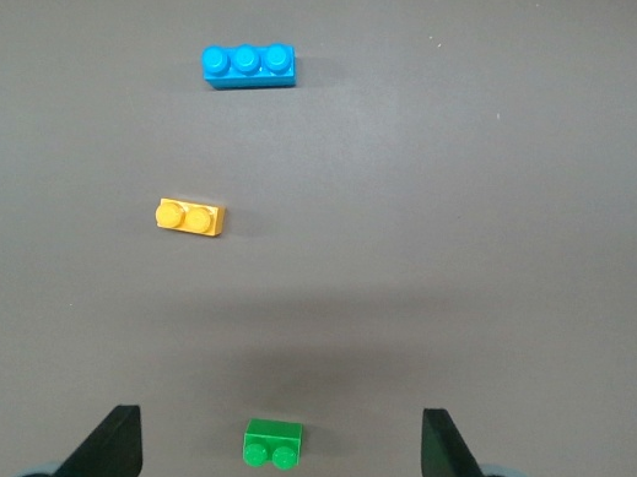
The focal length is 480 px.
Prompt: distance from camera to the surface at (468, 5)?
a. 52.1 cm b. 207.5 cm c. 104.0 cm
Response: a. 52.1 cm

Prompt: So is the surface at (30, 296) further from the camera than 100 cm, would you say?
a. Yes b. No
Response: b. No

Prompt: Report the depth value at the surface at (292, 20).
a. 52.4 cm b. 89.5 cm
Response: a. 52.4 cm

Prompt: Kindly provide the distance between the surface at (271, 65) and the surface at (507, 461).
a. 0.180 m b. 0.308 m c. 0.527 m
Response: c. 0.527 m

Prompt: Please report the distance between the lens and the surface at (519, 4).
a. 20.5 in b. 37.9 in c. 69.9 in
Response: a. 20.5 in

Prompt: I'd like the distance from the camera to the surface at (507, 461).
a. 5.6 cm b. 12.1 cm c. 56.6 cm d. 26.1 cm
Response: c. 56.6 cm

